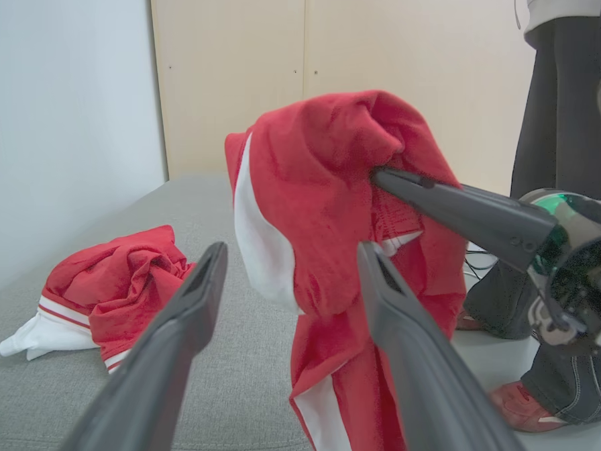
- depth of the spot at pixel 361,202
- 17 cm
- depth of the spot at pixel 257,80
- 108 cm
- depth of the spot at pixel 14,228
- 59 cm
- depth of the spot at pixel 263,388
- 31 cm
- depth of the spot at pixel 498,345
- 84 cm
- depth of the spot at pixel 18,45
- 58 cm
